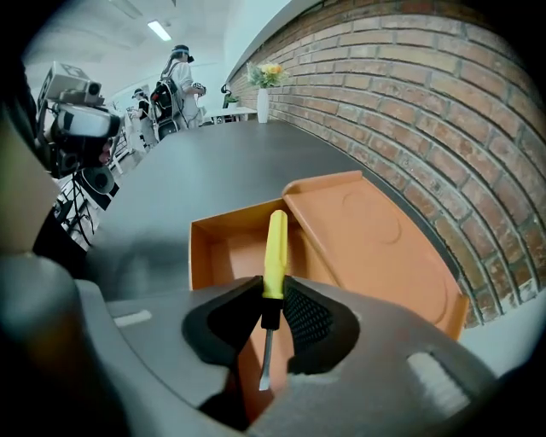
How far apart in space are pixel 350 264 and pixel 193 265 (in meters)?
0.136

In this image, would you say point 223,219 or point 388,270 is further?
point 223,219

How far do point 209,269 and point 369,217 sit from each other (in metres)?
0.196

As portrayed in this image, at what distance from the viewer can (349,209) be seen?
13.4 centimetres

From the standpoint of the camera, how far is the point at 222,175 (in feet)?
0.971

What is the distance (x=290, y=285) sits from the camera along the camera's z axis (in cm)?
9.2

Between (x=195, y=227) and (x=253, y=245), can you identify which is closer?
(x=195, y=227)

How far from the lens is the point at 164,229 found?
18.8cm

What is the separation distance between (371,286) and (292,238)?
11.8 centimetres

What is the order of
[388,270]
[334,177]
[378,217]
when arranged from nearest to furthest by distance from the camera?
[388,270] < [378,217] < [334,177]

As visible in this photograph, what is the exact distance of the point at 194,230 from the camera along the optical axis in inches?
4.97

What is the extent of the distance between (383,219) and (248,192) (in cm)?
22.9

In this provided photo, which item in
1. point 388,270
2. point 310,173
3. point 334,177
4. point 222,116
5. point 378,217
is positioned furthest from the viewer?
point 222,116

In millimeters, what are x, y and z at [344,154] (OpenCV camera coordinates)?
(264, -229, 424)

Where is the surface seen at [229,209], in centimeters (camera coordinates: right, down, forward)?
(-8.1, -1.1, 22.4)

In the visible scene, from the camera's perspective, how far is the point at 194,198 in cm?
24.0

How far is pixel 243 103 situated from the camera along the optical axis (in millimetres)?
1590

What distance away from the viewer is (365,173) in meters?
0.342

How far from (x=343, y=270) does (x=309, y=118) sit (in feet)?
2.342

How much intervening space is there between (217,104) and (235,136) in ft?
13.321

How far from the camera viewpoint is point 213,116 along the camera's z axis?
1108 millimetres

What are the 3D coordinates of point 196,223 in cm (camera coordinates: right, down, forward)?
(-8.6, 0.8, 13.1)

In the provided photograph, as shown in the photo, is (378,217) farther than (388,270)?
Yes
